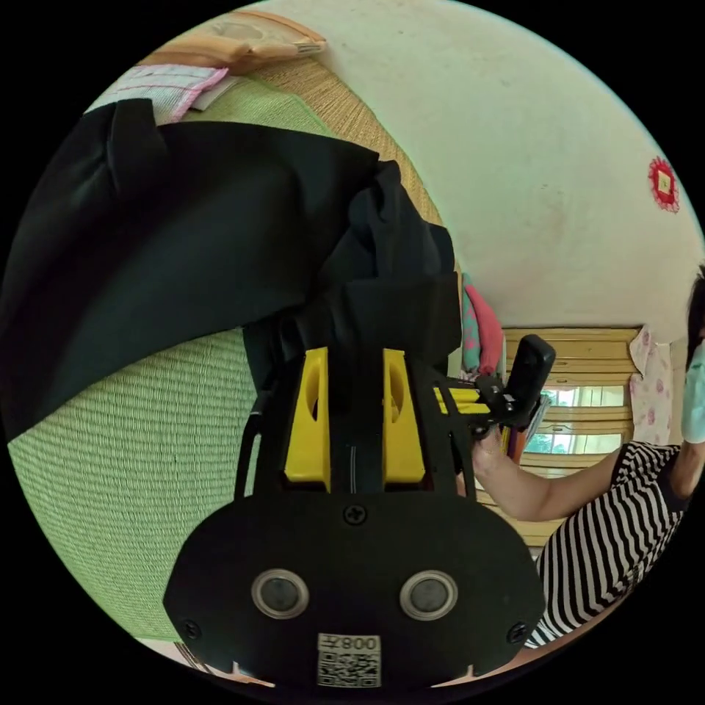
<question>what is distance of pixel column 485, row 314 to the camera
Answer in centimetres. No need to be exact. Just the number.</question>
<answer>97</answer>
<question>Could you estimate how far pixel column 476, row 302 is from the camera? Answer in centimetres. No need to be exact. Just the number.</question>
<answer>96</answer>
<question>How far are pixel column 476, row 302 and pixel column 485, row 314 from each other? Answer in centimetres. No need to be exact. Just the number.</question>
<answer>8</answer>
